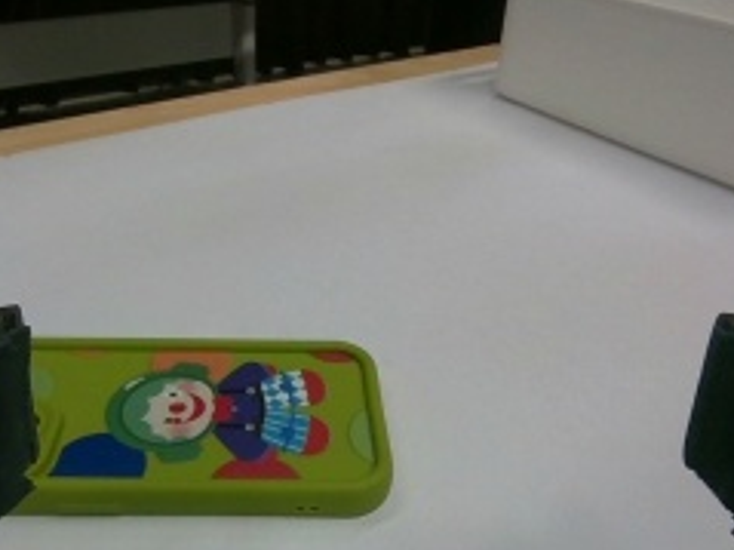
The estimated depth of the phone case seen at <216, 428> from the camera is 22 cm.
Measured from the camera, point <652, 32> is 46 cm away.
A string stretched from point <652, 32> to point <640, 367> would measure 26 cm.
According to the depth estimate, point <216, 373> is 24 cm from the camera.
